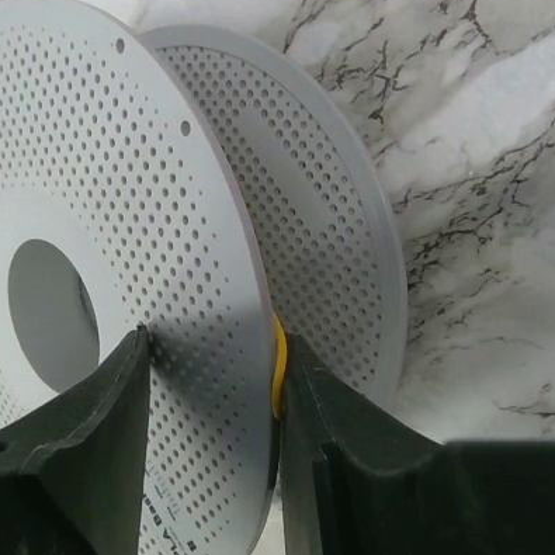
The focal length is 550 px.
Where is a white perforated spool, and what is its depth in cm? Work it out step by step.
Location: (302, 165)
Opposite edges: (223, 29), (396, 383)
Size in pixels = √((396 − 223)² + (383 − 29)²) = 394 px
True size ≈ 14.2 cm
Depth = focal length × true size ÷ size in pixels = 550 × 14.2 ÷ 394 = 19.8 cm
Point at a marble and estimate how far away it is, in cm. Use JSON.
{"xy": [512, 70], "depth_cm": 17.1}
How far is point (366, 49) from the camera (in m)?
0.190
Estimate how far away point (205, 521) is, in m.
0.151
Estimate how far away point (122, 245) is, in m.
0.149
